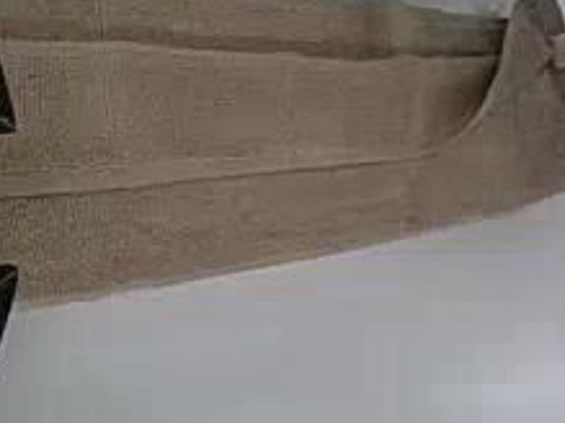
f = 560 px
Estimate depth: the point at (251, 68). 29.1 cm
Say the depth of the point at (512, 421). 46.6 cm
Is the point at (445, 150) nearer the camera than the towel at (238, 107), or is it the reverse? the towel at (238, 107)
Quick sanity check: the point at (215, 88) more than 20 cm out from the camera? yes
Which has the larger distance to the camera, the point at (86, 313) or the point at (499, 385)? the point at (499, 385)
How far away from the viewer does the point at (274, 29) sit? 30.9 cm
